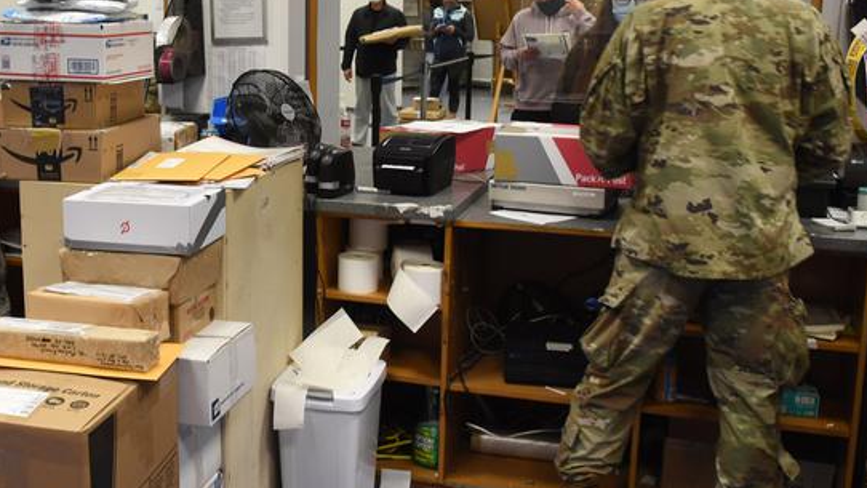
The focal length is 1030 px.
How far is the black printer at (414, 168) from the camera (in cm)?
318.6
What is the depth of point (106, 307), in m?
2.283
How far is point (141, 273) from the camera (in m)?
2.406
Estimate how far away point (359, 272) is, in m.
3.197
